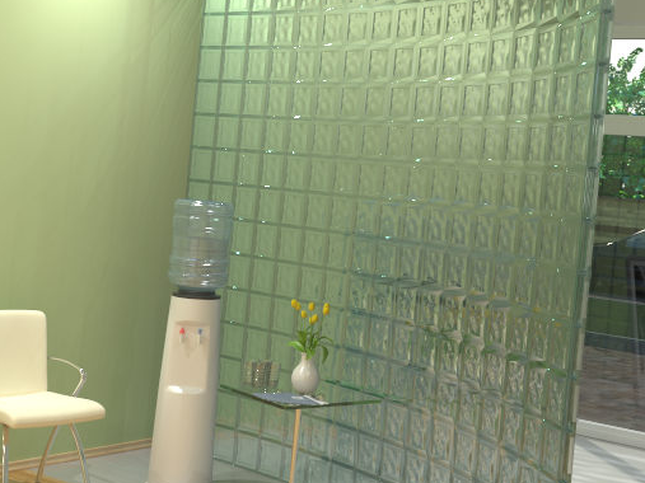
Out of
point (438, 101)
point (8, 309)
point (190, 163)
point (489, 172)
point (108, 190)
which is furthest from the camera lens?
point (190, 163)

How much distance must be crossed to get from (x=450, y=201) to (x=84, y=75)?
87.9 inches

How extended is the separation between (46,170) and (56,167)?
0.22ft

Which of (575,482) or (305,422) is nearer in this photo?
(305,422)

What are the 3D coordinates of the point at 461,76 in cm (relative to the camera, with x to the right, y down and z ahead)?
(65, -78, 528)

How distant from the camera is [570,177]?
4.33 meters

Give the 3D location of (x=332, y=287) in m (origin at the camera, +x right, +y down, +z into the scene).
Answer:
(0.06, 0.25, 6.05)

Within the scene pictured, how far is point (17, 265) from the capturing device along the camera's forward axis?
6073mm

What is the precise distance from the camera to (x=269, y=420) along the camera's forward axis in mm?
6401

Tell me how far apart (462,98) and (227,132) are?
74.3 inches

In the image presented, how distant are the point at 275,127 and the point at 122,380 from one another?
171cm

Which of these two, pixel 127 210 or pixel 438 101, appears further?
pixel 127 210

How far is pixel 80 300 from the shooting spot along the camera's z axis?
6.41m

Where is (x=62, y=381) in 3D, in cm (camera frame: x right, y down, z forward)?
(-140, 76, 638)

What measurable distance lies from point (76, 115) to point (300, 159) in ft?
4.00

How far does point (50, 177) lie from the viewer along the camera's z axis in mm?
6172

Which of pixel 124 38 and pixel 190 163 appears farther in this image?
pixel 190 163

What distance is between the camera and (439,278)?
535 centimetres

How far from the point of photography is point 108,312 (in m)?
6.57

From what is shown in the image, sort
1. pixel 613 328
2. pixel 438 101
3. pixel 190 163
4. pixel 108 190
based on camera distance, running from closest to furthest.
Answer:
pixel 438 101
pixel 108 190
pixel 190 163
pixel 613 328

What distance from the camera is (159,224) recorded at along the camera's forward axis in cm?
679

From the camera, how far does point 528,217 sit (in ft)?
15.3

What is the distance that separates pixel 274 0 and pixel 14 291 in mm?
2124
